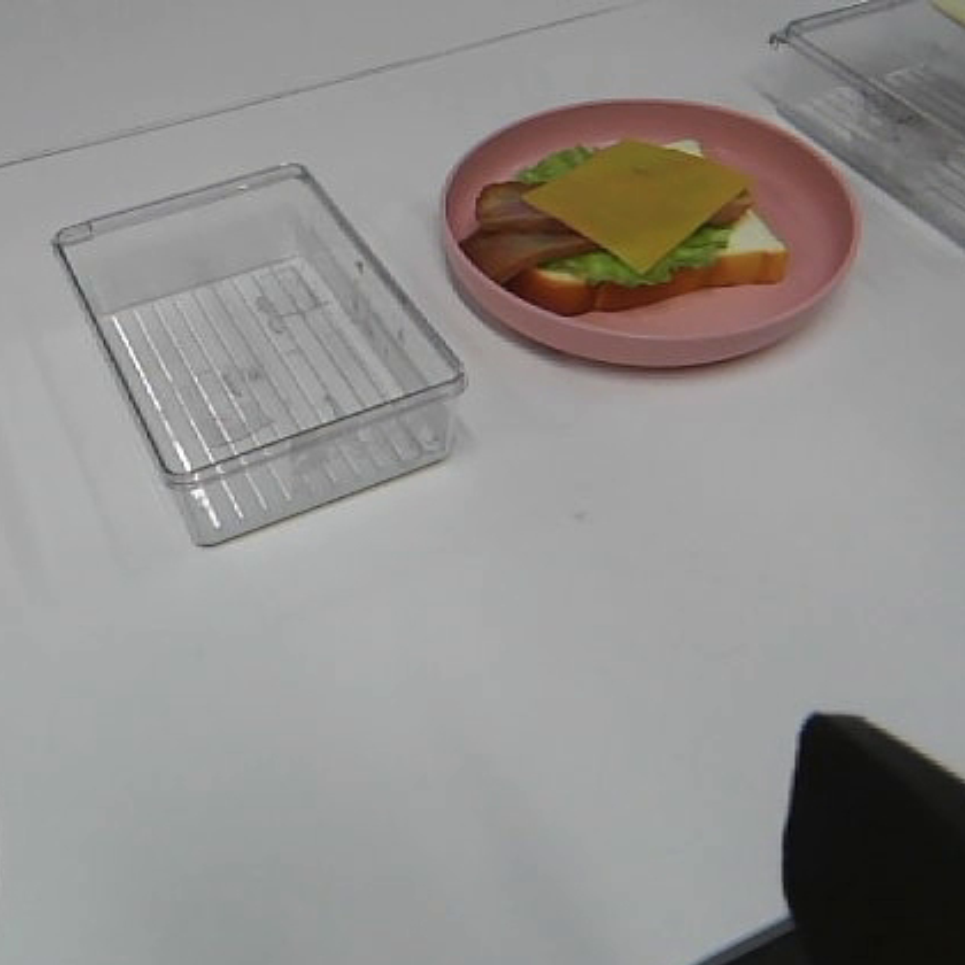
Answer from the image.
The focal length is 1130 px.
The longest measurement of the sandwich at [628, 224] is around 14.7 cm.
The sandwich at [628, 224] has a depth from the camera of 55.8 cm.
